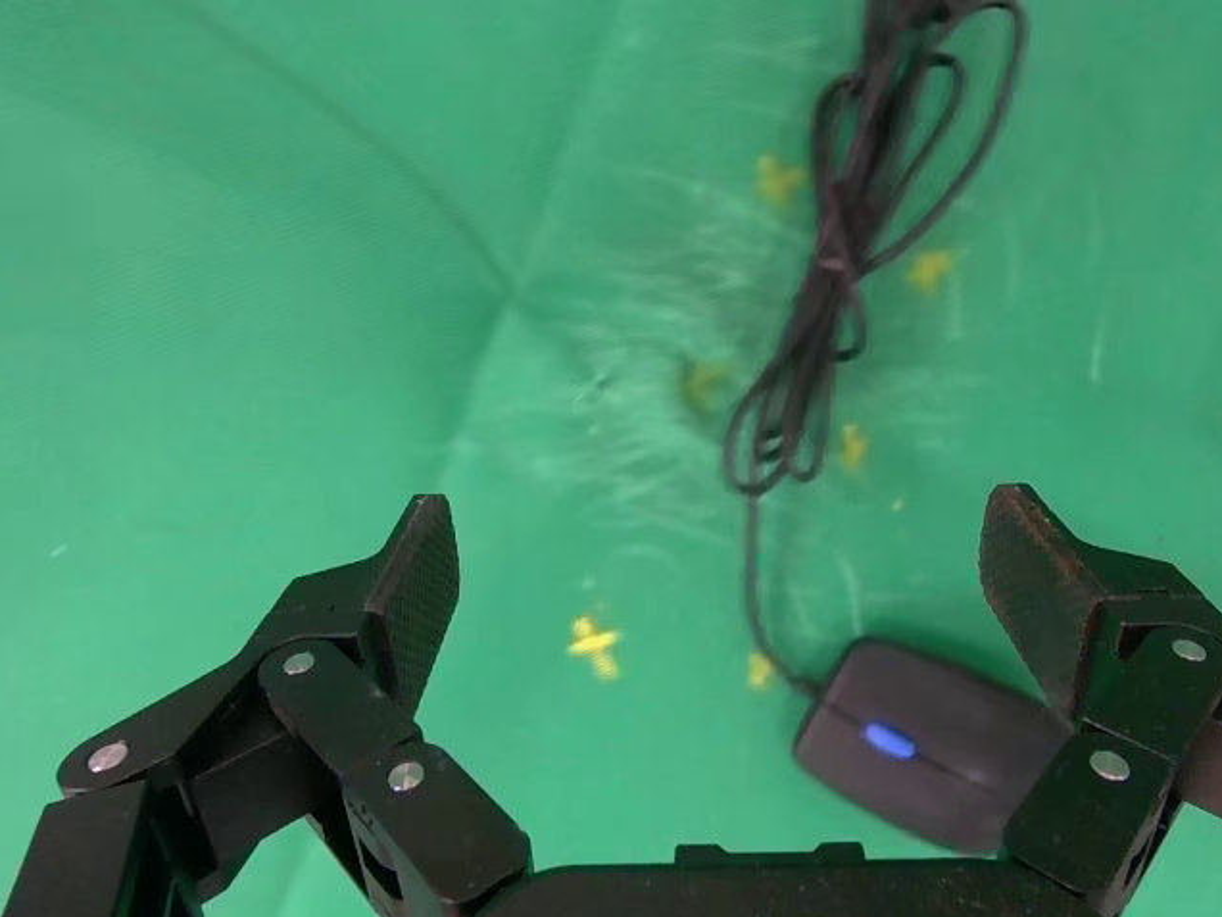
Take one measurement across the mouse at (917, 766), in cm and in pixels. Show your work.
Actual span ≈ 6.0 cm
Endpoints: (889, 822), (966, 669)
Span in pixels = √((966 − 889)² + (822 − 669)²) = 171 px
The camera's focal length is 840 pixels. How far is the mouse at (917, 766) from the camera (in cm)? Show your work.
Depth = focal length × actual span / span in pixels = 840 × 6.0 / 171 = 29.5 cm
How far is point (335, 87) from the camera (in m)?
0.195
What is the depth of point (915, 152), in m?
0.238
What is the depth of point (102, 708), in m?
0.220
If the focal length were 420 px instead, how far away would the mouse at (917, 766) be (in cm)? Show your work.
Depth = focal length × actual span / span in pixels = 420 × 6.0 / 171 = 14.7 cm
